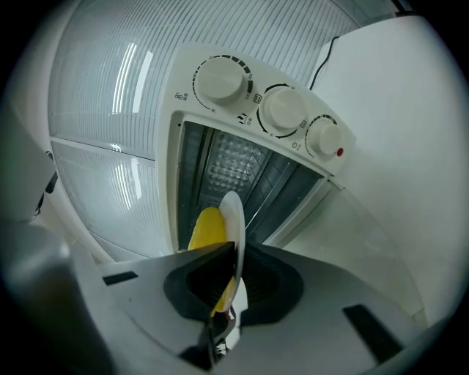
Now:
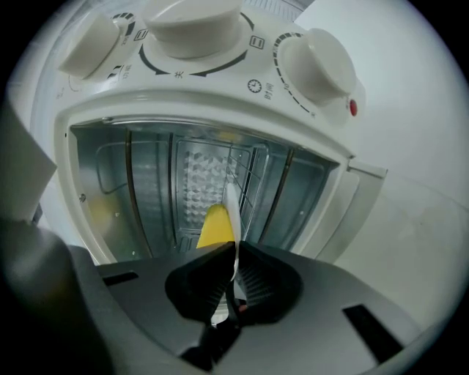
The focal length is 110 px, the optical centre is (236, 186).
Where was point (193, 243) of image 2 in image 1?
[210, 207]
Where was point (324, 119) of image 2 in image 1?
[318, 158]
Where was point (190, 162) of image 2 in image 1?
[224, 143]
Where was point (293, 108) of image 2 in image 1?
[305, 154]
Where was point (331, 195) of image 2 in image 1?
[315, 192]
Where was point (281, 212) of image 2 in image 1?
[285, 195]
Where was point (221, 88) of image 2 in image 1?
[283, 144]
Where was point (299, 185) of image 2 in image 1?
[300, 182]
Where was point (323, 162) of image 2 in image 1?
[317, 173]
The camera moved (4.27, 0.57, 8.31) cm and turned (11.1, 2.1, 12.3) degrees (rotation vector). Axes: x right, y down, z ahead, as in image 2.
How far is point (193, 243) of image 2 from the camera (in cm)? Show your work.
Same point in image 1: (210, 207)
Lens distortion: too large to triangulate
Depth by eye ~ 29.8 cm
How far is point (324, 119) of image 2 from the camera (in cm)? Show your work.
Same point in image 1: (318, 158)
Lens distortion: too large to triangulate
Depth by eye ~ 4.6 cm
